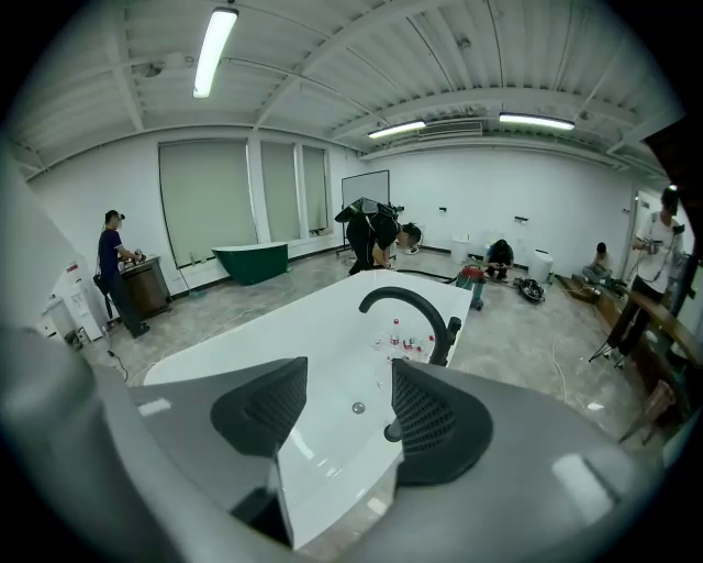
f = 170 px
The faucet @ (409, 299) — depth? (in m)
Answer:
0.30 meters
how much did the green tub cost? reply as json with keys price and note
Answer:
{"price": null, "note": "can't tell the price from a photo"}
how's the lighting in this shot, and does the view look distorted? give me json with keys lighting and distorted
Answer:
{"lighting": "indoor, from ceiling tube lights", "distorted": true}
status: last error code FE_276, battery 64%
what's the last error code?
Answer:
it's FE_276
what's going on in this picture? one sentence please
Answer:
a gripper is held over a white bathtub with a black tap in a large white room, with several people around the room and a green tub by the windows.
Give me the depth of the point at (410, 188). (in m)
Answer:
4.02 meters
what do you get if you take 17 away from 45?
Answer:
45 minus 17 is 28.
